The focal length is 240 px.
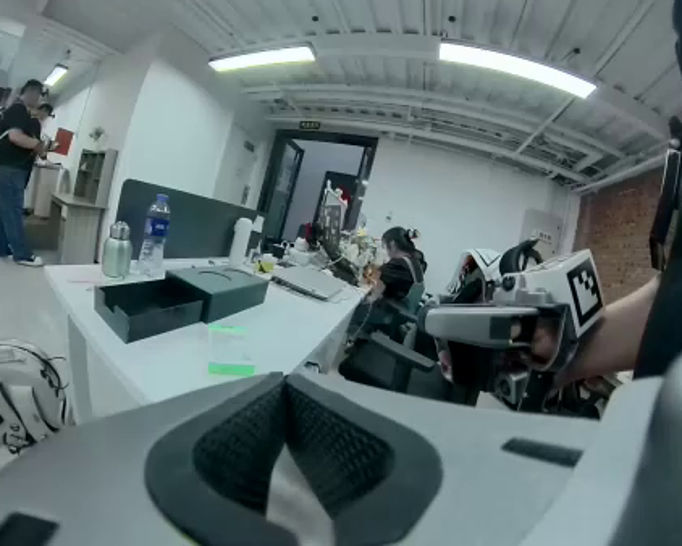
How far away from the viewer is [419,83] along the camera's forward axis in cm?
234.0

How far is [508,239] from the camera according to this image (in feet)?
10.719

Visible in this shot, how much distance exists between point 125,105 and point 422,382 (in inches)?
134.91

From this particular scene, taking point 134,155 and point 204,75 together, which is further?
point 204,75

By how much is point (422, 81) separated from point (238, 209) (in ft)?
8.841

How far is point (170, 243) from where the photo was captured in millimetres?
665

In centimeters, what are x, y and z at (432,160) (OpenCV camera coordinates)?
(139.9, -162.5, 341.6)

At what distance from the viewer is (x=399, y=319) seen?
5.607 feet

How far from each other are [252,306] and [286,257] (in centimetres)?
77.3

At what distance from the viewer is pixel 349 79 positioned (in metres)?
2.556

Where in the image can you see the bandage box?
(228,370)

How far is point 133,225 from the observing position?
499mm

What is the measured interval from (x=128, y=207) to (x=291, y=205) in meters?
3.814

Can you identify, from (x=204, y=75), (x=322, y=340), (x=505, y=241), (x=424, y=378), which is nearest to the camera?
(x=322, y=340)

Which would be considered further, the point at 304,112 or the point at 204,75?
the point at 304,112

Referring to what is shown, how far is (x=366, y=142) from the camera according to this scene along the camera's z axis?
3644 millimetres

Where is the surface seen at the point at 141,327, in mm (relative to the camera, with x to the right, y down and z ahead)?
(-302, 90, 293)

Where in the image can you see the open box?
(152, 304)

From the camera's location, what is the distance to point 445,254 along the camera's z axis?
11.388 feet
